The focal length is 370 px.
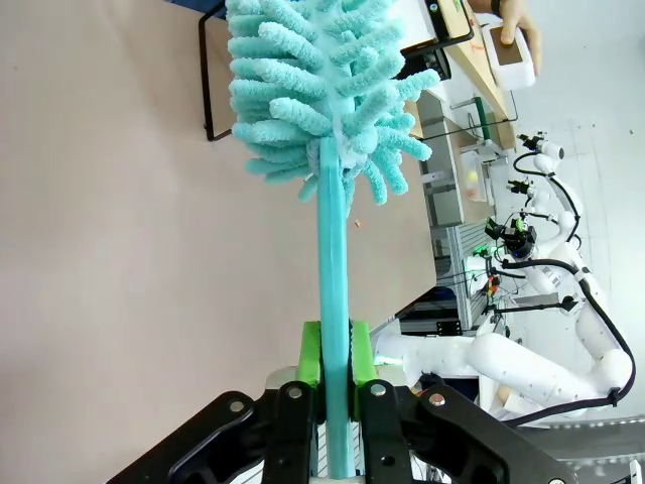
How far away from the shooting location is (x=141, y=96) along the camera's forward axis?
0.393 metres

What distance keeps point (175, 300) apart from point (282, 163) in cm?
32.9

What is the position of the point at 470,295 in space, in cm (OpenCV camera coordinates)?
(86.6, 28.5, 202.2)

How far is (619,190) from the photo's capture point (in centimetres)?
262.1

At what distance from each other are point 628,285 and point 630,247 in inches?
14.87

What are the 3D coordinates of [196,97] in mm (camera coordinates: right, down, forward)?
(-177, -210, 462)

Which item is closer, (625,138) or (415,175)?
(415,175)

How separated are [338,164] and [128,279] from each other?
330 mm

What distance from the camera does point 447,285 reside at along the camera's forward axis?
2.098 metres

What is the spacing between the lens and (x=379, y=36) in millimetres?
120

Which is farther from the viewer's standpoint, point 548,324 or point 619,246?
point 548,324

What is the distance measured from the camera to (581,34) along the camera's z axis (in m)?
2.282

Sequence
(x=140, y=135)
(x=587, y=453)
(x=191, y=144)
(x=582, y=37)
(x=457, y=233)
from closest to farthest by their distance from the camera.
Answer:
(x=140, y=135)
(x=191, y=144)
(x=457, y=233)
(x=582, y=37)
(x=587, y=453)

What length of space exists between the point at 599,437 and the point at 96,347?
4.390 m

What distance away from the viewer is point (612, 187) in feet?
8.726

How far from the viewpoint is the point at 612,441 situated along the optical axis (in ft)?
8.263

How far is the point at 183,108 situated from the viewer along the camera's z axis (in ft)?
1.462

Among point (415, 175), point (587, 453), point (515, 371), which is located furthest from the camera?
point (587, 453)

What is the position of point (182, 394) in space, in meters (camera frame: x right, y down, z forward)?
(-0.170, 0.179, 0.399)

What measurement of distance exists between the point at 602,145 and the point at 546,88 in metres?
0.778

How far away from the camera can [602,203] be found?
275.0 centimetres

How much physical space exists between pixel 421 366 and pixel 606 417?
3.830m

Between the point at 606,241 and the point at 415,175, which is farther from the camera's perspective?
the point at 606,241
